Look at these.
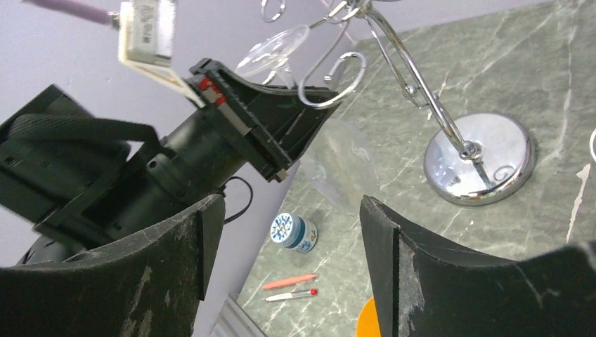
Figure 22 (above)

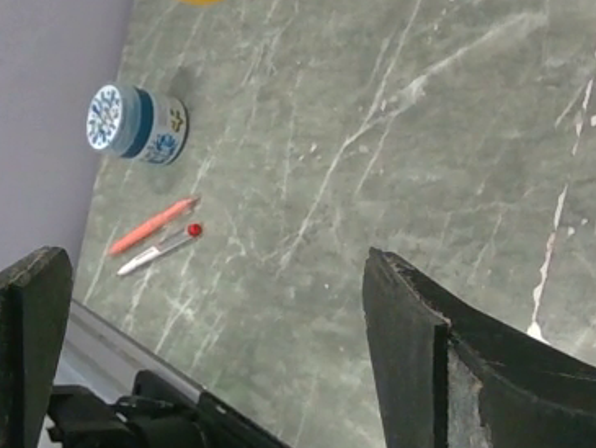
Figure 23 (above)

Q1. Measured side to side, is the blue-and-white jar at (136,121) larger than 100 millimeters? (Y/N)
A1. N

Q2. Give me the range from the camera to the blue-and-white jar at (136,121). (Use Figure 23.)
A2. 615 millimeters

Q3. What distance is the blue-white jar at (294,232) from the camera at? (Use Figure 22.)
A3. 557 millimeters

